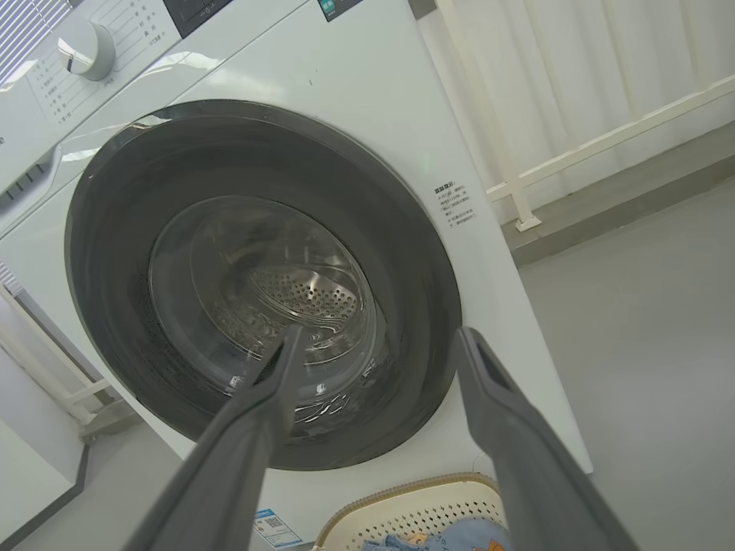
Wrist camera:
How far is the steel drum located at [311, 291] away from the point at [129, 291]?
about 21.8 centimeters
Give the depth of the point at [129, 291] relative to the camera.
about 45.1 centimeters
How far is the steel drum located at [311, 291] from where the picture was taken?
about 51.2 centimeters
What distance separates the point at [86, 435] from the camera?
about 139.1 centimeters
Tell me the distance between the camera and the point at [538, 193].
about 127.4 centimeters
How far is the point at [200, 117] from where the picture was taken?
about 33.3 centimeters
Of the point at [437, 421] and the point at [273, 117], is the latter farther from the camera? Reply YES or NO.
NO
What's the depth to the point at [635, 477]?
about 51.4 centimeters
